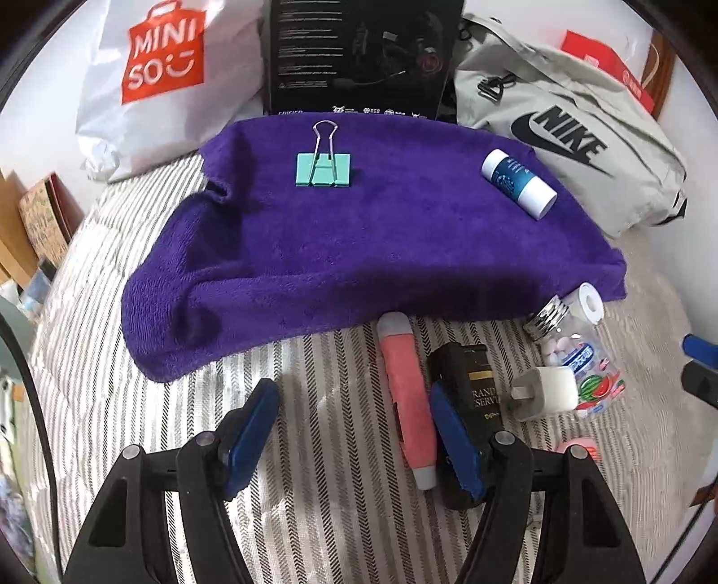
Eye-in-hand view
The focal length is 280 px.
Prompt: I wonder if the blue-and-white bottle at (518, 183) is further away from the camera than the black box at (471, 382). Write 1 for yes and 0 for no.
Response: 1

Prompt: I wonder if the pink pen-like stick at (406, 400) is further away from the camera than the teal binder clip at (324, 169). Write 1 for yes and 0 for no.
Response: 0

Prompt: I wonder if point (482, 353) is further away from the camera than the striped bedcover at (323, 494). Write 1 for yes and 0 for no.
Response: 1

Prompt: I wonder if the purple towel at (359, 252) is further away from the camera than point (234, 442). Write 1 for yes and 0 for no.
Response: 1

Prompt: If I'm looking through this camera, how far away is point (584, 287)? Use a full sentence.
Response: From where the picture was taken, point (584, 287) is about 13.8 cm away.

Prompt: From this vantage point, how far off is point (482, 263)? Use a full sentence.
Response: The estimated depth of point (482, 263) from the camera is 17.4 cm.

